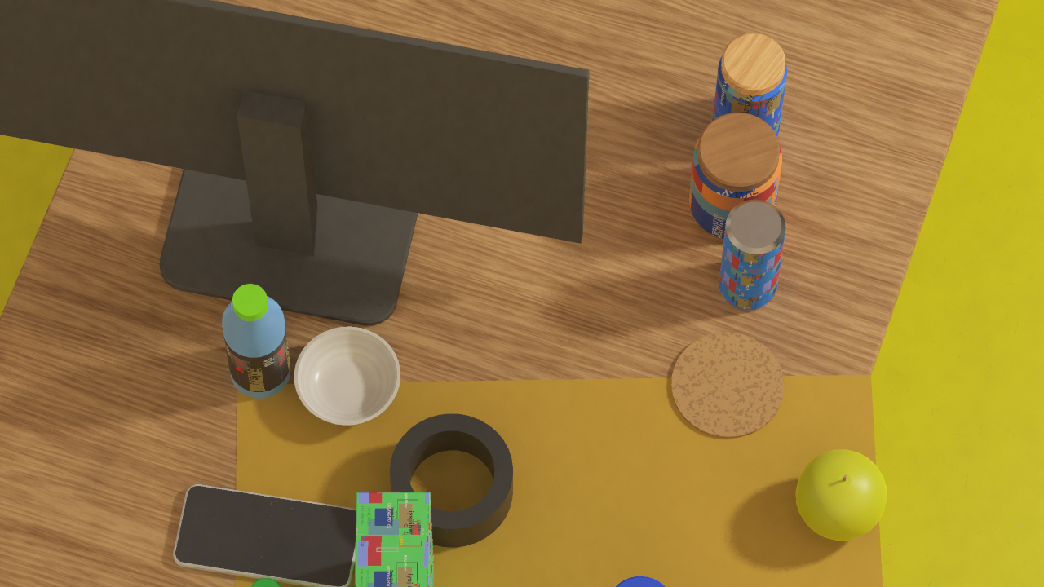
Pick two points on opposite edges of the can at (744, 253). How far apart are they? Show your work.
True size ≈ 5.1 cm
Opposite edges: (723, 251), (780, 258)
Size in pixels = sqrt((780 - 723)^2 + (258 - 251)^2) = 57 px
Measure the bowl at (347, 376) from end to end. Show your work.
True size ≈ 9.4 cm
Opposite edges: (294, 376), (400, 376)
Size in pixels = 400 - 294 = 106 px
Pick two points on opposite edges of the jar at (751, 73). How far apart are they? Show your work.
True size ≈ 7.2 cm
Opposite edges: (746, 112), (757, 33)
Size in pixels = sqrt((757 - 746)^2 + (112 - 33)^2) = 80 px
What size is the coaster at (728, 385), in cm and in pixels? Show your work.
True size ≈ 10.0 cm
Opposite edges: (671, 385), (783, 385)
Size in pixels = 783 - 671 = 112 px
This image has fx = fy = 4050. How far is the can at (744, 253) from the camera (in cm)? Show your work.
Depth = focal length * true size / size in pixels = 4050 * 5.1 / 57 = 362.4 cm
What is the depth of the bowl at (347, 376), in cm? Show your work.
Depth = focal length * true size / size in pixels = 4050 * 9.4 / 106 = 359.2 cm
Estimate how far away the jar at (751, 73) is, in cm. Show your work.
Depth = focal length * true size / size in pixels = 4050 * 7.2 / 80 = 364.5 cm
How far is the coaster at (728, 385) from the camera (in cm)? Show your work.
Depth = focal length * true size / size in pixels = 4050 * 10.0 / 112 = 361.6 cm
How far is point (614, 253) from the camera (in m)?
3.700
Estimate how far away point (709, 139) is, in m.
3.616
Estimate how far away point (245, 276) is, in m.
3.679
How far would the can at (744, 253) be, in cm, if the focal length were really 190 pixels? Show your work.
Depth = focal length * true size / size in pixels = 190 * 5.1 / 57 = 17.0 cm
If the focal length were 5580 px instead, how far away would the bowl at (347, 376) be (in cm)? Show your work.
Depth = focal length * true size / size in pixels = 5580 * 9.4 / 106 = 494.8 cm
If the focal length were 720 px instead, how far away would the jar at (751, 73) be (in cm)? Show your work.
Depth = focal length * true size / size in pixels = 720 * 7.2 / 80 = 64.8 cm
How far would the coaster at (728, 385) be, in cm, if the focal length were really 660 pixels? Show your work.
Depth = focal length * true size / size in pixels = 660 * 10.0 / 112 = 58.9 cm
